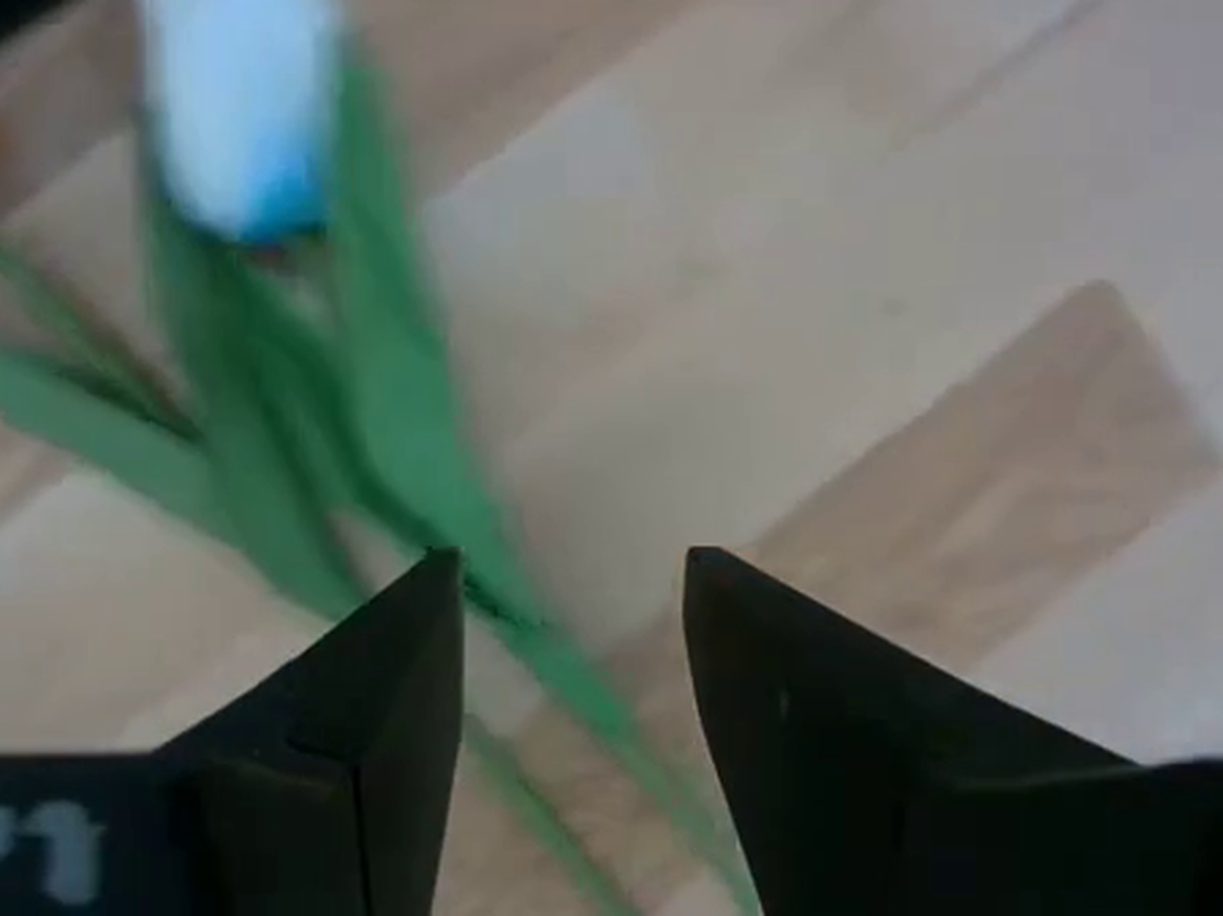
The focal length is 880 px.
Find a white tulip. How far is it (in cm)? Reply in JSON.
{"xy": [240, 4], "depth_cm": 13.2}
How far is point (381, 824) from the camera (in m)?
0.064
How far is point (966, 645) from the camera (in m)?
0.170
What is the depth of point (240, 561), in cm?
16.2
